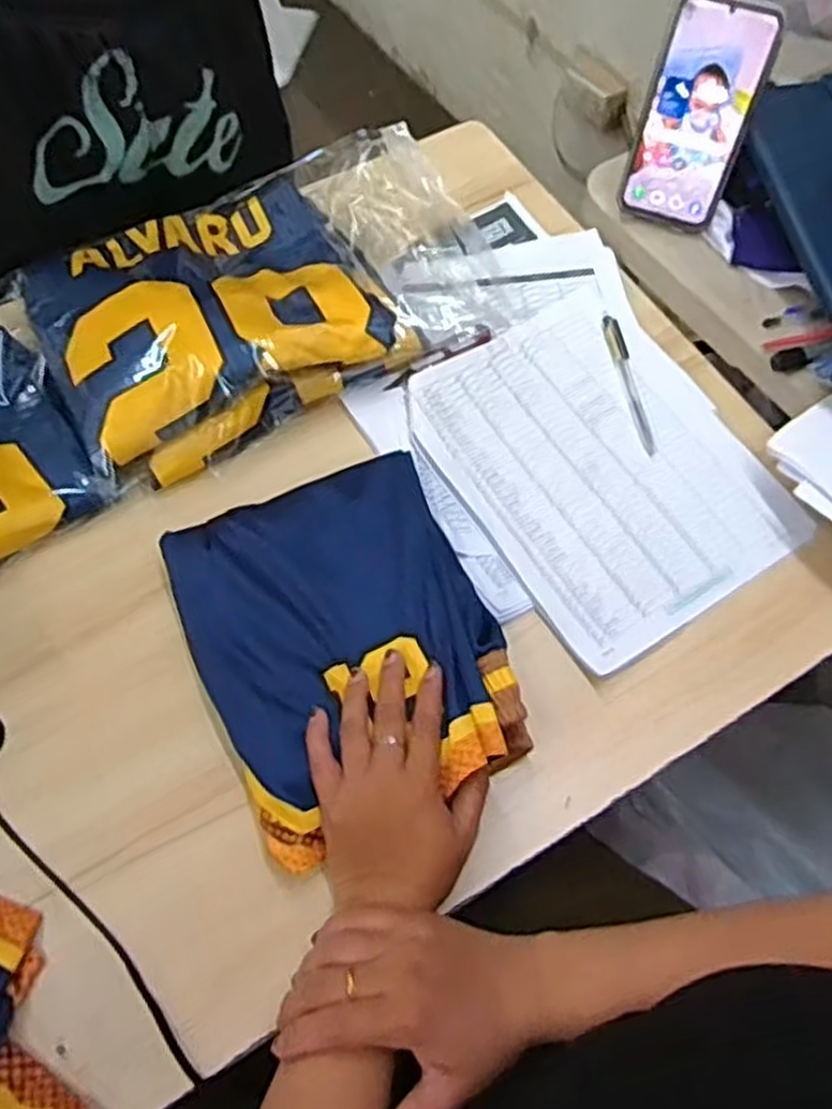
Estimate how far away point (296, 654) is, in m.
0.528
